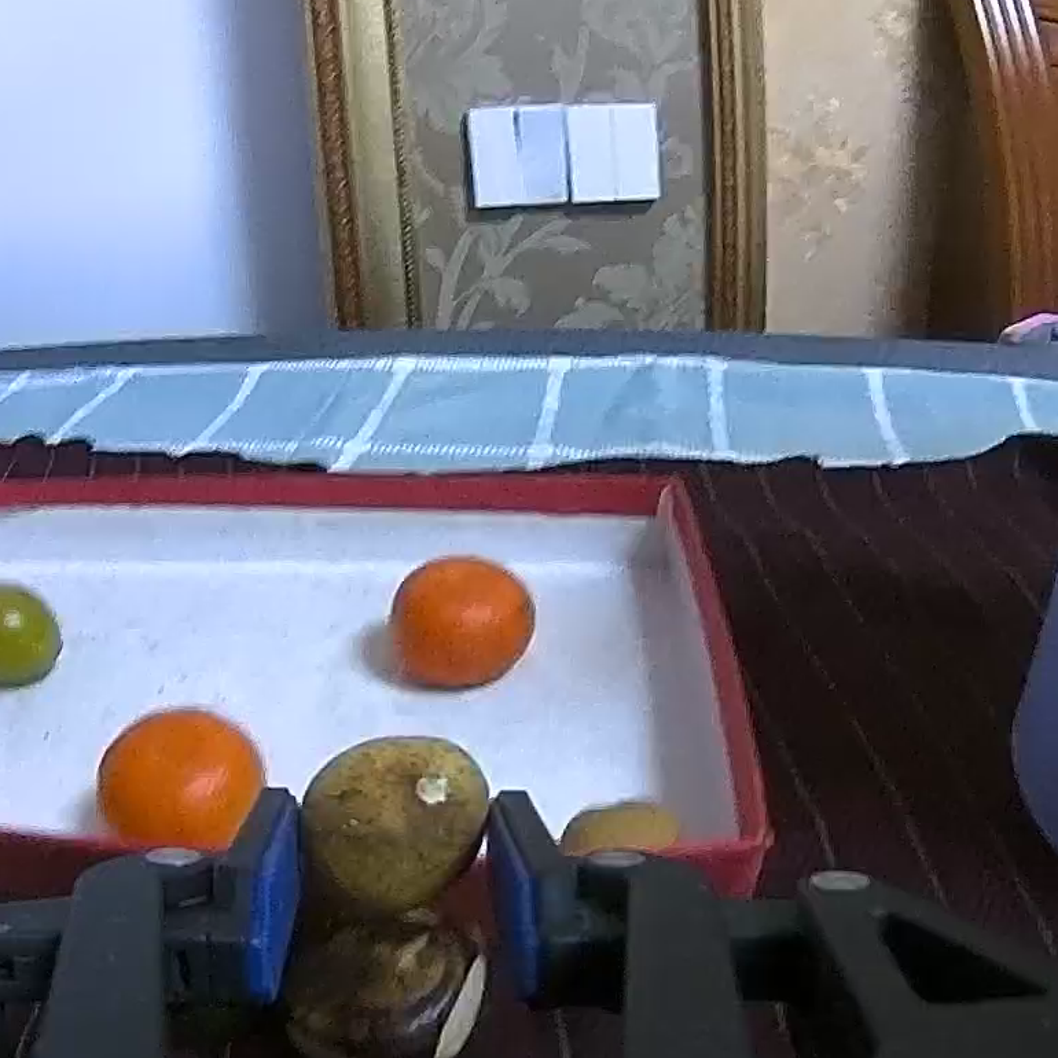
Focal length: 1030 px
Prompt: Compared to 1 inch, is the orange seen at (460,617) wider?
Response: yes

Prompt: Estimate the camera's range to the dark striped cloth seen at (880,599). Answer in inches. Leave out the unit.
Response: 13.3

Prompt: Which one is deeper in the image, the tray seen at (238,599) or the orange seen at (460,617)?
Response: tray

